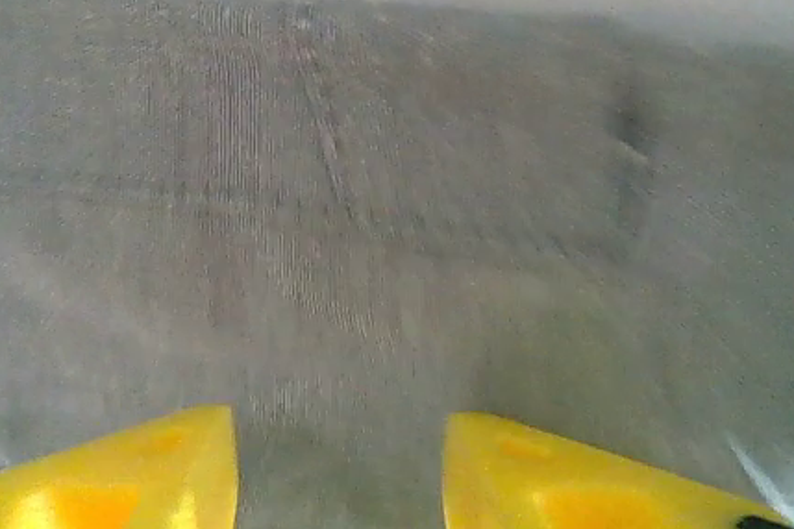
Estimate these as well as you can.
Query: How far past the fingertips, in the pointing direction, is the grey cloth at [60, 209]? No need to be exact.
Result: About 3 cm.
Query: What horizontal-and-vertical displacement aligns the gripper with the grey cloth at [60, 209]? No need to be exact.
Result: Left: 5 cm, up: 2 cm.
